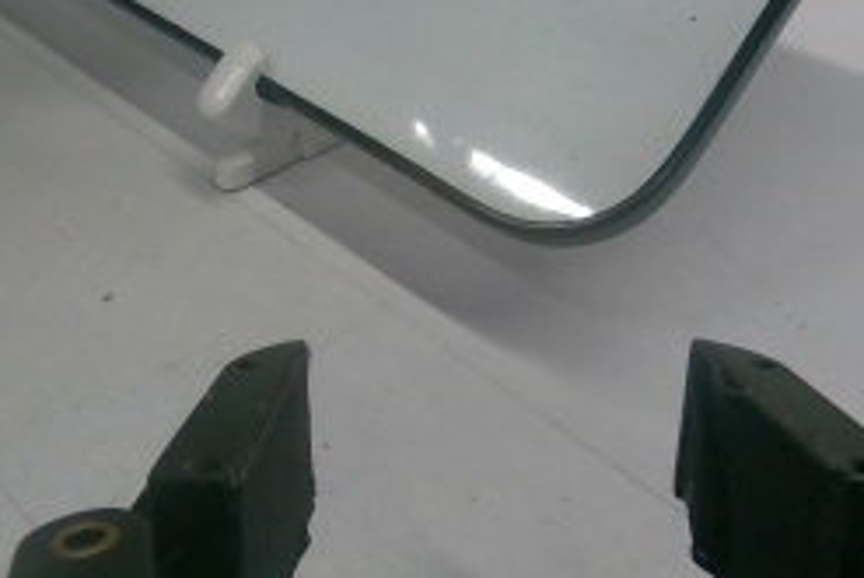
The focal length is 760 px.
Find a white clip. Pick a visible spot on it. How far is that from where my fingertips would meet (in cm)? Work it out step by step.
Where the fingertips would meet: pixel (489, 401), depth ≈ 11.2 cm
White clip: pixel (288, 138), depth ≈ 22.4 cm
Forward = object depth − fingertip depth = 22.4 − 11.2 = 11.2 cm
Right of the fingertips ≈ -5.0 cm
Down from the fingertips ≈ -7.1 cm
Distance = √(forward² + right² + down²) = √(11.2² + (-5.0)² + (-7.1)²) = 14.2 cm
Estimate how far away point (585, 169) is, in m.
0.166
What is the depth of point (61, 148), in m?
0.231
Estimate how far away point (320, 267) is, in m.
0.204
